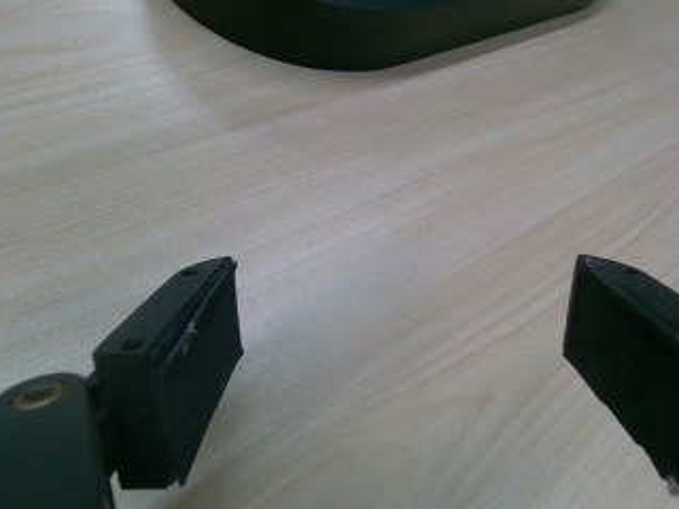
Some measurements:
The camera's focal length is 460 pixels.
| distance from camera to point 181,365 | 71 mm |
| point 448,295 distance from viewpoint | 154 mm |
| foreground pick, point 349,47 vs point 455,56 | point 349,47 |
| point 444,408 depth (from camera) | 136 mm |
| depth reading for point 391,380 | 136 mm |
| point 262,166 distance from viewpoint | 159 mm |
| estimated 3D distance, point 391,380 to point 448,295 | 36 mm |
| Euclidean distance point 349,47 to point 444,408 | 137 mm |
